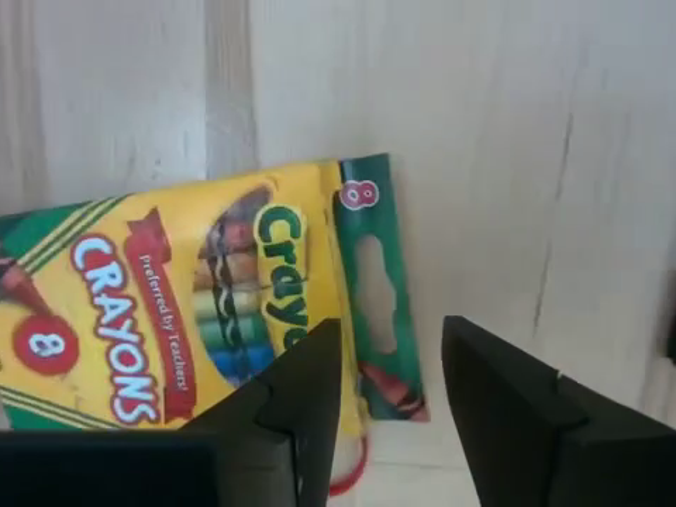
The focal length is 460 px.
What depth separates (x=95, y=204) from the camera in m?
0.114

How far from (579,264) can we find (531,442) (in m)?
0.069

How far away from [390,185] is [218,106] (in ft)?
0.159

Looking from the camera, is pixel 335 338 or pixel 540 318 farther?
pixel 540 318

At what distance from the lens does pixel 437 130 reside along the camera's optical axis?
0.114 metres

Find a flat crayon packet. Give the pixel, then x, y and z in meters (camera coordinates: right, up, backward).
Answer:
(185,317), at (-0.038, -0.016, -0.114)

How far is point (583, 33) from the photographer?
10.7 cm

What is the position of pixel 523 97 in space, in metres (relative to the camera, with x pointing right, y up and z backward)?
(0.046, 0.038, -0.111)

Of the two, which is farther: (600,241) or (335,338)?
(600,241)

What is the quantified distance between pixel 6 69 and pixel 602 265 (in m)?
0.164

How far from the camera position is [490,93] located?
11.1 centimetres

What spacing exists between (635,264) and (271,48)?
10.9 centimetres

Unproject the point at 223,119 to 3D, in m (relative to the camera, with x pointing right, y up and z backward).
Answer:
(-0.029, 0.034, -0.118)

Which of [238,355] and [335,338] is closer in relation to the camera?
[335,338]

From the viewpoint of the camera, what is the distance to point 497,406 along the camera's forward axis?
7.4 centimetres

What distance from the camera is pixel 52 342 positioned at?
119 mm

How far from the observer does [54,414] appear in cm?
12.3

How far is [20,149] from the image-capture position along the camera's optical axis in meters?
0.124
